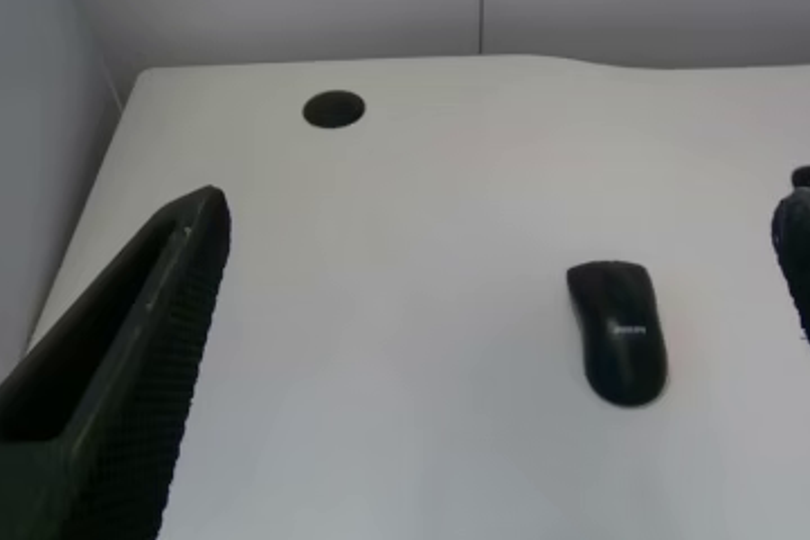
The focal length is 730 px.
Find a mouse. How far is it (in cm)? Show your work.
Pixel: (610, 286)
Edges: (605, 261), (634, 405)
Apparent size = √((634 - 605)² + (405 - 261)²) = 147 px
Physical size ≈ 10.2 cm
Distance from the camera = focal length · physical size / apparent size = 730 · 10.2 / 147 = 50.7 cm
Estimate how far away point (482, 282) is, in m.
0.544
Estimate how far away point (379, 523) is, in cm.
42.0
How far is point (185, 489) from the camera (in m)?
0.434
